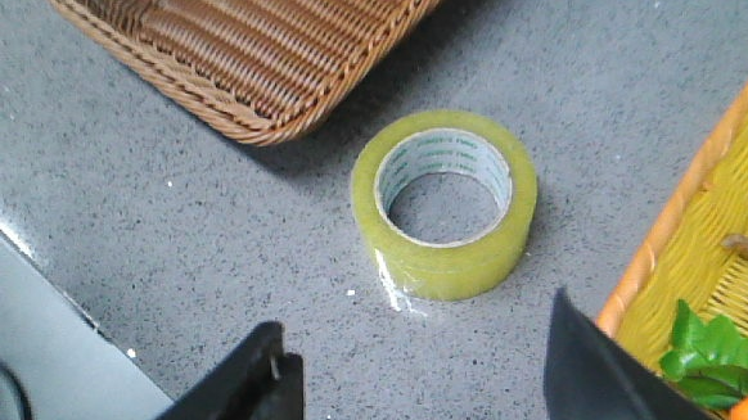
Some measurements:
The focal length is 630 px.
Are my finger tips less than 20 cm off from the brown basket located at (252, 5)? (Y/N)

N.

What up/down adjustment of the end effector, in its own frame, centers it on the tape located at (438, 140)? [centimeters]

The gripper should go 4.1 cm down.

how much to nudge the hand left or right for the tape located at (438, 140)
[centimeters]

1.5 cm right or so.

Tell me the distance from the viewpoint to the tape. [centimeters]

Somewhere near 40.2 cm.

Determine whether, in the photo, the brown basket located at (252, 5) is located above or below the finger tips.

In the photo, the brown basket located at (252, 5) is above the finger tips.

